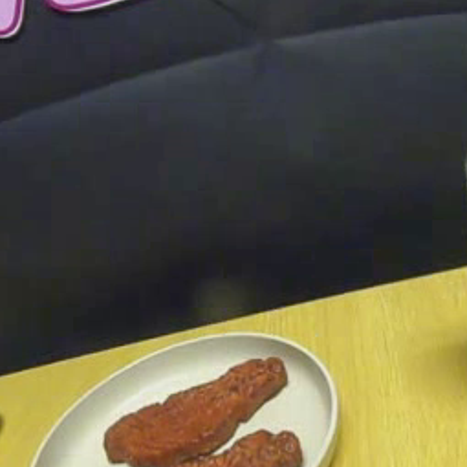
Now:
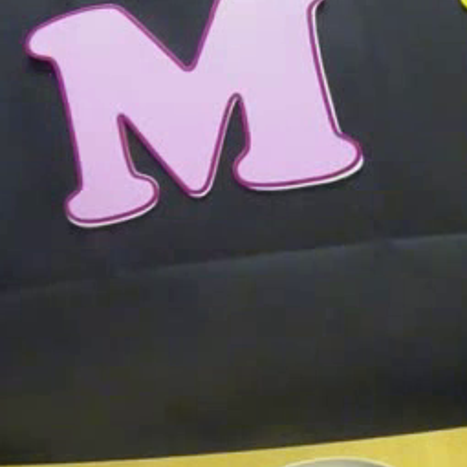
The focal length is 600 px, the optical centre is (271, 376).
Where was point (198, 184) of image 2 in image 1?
[6, 22]
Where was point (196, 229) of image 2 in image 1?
[15, 78]
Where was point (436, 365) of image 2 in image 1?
[371, 208]
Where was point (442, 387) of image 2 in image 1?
[386, 238]
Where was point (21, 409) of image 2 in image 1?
out of view
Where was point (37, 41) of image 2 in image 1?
out of view
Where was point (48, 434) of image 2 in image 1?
out of view
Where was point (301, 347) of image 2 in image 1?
[175, 202]
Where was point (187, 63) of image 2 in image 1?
out of view
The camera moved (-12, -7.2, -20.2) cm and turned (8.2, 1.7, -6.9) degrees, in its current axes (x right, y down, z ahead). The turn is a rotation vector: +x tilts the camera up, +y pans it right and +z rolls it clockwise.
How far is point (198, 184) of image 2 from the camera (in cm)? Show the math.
Same point in image 1: (6, 22)
Lens distortion: too large to triangulate
Depth ≈ 63.6 cm
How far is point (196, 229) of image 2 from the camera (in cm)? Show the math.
Same point in image 1: (15, 78)
Lens distortion: too large to triangulate
Depth ≈ 66.2 cm
